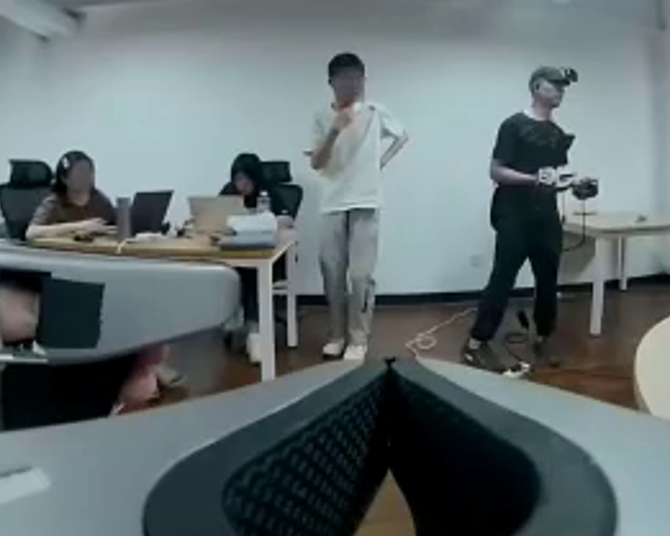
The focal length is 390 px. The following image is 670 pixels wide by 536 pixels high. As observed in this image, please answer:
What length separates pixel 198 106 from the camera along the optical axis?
2955mm

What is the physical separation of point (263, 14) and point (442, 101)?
1676 millimetres

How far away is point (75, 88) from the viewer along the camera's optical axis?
300.2 centimetres

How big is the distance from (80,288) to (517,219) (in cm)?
204.6

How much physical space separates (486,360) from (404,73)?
7.262 ft

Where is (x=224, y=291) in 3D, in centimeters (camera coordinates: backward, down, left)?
(-13.4, 0.8, 3.8)

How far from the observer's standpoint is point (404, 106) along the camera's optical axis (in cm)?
284.2

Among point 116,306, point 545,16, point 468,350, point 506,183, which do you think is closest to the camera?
point 116,306

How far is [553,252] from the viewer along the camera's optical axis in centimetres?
190.0

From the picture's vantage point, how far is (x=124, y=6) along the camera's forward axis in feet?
9.052

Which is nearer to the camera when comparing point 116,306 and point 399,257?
point 116,306

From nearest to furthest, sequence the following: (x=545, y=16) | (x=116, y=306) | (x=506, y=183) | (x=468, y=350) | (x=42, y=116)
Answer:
(x=116, y=306)
(x=506, y=183)
(x=468, y=350)
(x=545, y=16)
(x=42, y=116)

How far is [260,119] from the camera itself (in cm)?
294.3

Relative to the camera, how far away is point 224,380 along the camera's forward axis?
2.187m

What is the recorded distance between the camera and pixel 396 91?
2.815 metres

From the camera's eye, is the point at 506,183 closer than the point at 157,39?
Yes

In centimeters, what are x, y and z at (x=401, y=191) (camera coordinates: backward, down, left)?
(-300.1, -60.4, -52.7)

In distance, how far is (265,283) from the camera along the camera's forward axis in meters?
1.649

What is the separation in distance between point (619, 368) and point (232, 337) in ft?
7.856

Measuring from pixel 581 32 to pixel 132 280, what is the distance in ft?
12.870

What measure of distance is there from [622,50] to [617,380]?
9.823 feet

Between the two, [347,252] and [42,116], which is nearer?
[347,252]

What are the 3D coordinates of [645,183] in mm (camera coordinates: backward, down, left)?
(-2908, -666, -2924)
